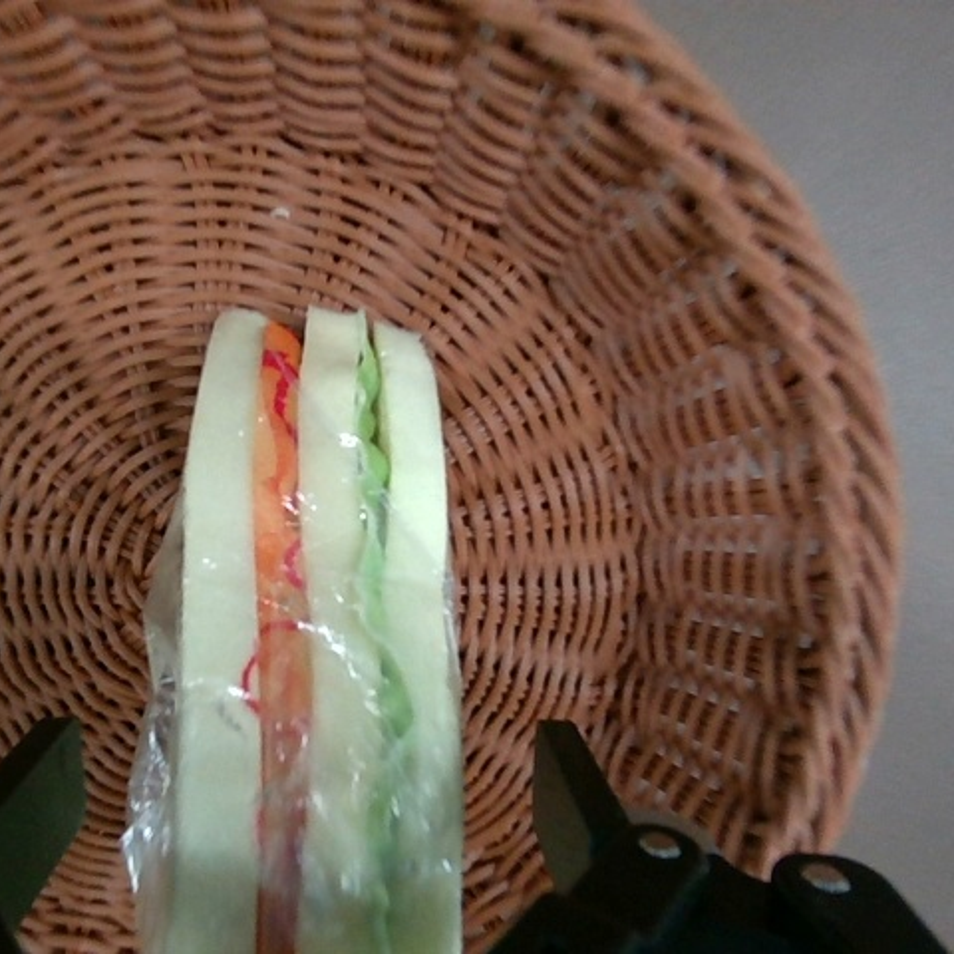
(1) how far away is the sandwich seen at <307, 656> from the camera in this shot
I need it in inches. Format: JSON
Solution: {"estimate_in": 5}
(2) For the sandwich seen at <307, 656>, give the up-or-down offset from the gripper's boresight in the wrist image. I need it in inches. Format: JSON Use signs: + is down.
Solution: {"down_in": -1}
